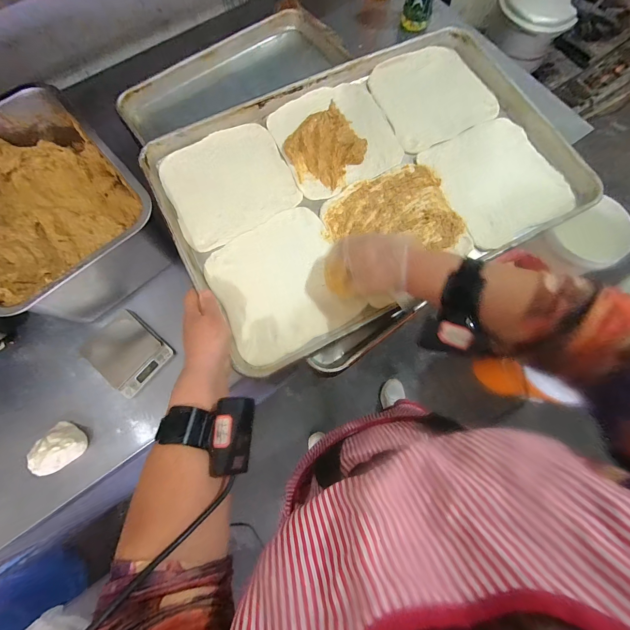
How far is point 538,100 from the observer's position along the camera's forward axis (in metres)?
0.709

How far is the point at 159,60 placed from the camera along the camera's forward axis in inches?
30.94

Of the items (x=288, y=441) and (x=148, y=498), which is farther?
(x=288, y=441)

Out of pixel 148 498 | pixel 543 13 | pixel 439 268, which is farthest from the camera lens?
pixel 543 13

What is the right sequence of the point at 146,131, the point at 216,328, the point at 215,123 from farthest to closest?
the point at 146,131
the point at 215,123
the point at 216,328

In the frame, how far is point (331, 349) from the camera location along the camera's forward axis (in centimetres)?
43.9

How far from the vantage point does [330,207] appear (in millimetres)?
460

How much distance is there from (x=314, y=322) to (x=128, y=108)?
508mm

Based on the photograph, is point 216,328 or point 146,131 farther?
point 146,131

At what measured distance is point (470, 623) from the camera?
0.488 ft

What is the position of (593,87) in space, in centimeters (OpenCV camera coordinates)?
(126.1, -102.7, 135.9)

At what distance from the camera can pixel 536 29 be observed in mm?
1095

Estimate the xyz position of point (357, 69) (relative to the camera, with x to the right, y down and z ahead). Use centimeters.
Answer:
(7.3, -42.1, 51.6)

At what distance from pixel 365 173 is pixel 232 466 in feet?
1.458

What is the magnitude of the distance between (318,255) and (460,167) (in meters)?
0.278

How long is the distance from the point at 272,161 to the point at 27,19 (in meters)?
0.628

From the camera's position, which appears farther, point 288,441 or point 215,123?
point 288,441

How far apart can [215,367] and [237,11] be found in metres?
0.996

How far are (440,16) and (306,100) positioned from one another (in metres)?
0.629

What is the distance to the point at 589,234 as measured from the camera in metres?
1.103

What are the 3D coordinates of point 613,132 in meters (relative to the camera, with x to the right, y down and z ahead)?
(1.671, -1.019, 1.681)

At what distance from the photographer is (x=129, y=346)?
0.602m

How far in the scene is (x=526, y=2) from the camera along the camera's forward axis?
1075mm
